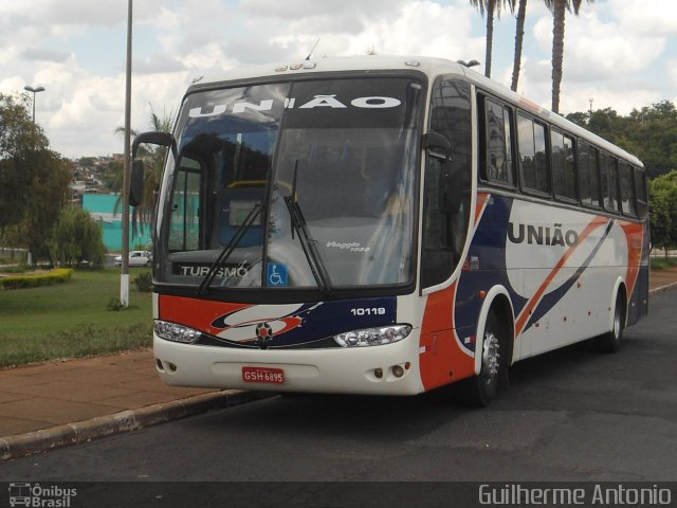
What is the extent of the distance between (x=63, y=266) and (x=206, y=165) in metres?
65.6

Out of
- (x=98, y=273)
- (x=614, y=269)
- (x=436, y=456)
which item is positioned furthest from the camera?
(x=98, y=273)

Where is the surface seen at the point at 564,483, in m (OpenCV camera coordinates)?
(1.58, 1.60, 6.61)

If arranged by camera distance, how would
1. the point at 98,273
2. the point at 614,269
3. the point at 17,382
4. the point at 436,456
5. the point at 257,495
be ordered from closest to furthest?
the point at 257,495
the point at 436,456
the point at 17,382
the point at 614,269
the point at 98,273

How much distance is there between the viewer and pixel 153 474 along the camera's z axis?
685cm

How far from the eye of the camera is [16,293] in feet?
143

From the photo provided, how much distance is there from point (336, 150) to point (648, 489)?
3696 mm

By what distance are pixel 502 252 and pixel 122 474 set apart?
16.2 ft

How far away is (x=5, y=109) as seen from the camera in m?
32.2

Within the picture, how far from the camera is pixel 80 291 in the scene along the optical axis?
4516 centimetres

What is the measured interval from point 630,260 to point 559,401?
6.72 m

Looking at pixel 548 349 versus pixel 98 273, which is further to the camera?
pixel 98 273

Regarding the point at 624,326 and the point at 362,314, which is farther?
the point at 624,326

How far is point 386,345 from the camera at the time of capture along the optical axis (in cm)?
780

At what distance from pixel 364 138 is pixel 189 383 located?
2651 mm

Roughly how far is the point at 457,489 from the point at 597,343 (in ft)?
30.9

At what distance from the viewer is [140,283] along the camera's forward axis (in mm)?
41125

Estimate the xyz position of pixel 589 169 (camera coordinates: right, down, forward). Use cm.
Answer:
(363, -121, 1366)

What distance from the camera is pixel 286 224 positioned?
8016 millimetres

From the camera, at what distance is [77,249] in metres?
70.9

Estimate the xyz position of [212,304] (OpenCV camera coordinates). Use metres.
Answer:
(-1.10, 0.44, 8.21)

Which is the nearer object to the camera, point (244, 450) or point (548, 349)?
point (244, 450)

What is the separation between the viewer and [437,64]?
8.71 metres
